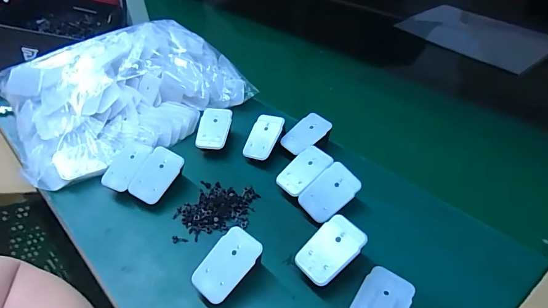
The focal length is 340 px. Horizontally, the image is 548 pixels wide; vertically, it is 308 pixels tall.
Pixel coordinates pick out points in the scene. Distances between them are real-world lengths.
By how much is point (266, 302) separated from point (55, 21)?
752 mm

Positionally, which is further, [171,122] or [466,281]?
[171,122]

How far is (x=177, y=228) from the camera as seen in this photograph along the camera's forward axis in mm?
411

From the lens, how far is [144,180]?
1.413 ft

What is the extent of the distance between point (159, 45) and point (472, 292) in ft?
1.809

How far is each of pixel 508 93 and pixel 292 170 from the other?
0.693 meters

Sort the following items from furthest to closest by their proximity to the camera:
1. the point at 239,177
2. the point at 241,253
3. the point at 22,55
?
the point at 22,55, the point at 239,177, the point at 241,253

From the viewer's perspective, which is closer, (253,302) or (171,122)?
(253,302)

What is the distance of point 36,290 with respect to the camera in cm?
28.3

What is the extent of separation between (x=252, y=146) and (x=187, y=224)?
0.448 feet

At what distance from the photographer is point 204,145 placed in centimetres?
49.3

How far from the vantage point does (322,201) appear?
40.1cm

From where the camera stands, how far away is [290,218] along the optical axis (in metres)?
0.419

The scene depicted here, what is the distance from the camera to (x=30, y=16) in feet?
2.426

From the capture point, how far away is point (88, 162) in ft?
1.535

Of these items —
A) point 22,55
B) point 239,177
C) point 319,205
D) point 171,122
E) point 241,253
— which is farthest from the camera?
point 22,55

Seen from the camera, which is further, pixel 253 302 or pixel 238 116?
pixel 238 116

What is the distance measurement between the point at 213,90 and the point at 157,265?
0.296 meters

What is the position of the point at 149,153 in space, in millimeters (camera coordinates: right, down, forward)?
(-162, 0, 452)

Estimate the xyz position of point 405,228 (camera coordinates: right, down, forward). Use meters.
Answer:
(0.153, 0.086, 0.402)

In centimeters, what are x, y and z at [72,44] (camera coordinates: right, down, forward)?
(-33.0, -17.9, 56.6)

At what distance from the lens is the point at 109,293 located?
0.352 m

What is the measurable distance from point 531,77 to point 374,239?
2.181 ft
